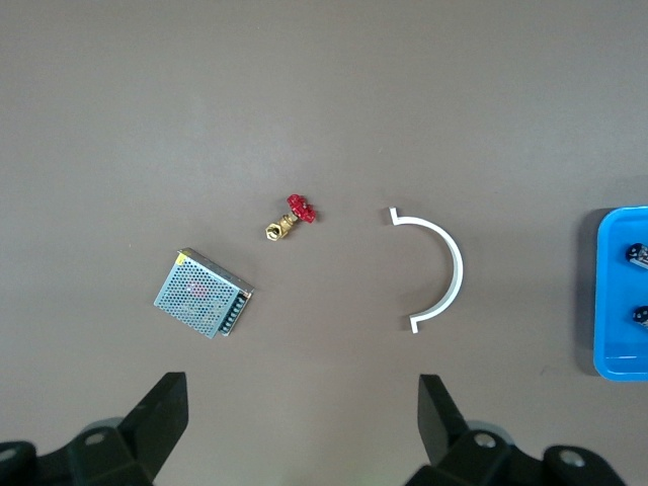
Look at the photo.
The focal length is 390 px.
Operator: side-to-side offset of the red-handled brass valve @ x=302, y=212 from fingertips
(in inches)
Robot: 1.1 left
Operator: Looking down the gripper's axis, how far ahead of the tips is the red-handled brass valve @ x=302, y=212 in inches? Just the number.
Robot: 16.5
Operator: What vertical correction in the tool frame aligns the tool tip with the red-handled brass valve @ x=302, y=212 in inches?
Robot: 3.0 up
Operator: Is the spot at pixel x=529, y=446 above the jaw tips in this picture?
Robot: no
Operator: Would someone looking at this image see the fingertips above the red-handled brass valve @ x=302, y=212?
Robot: no
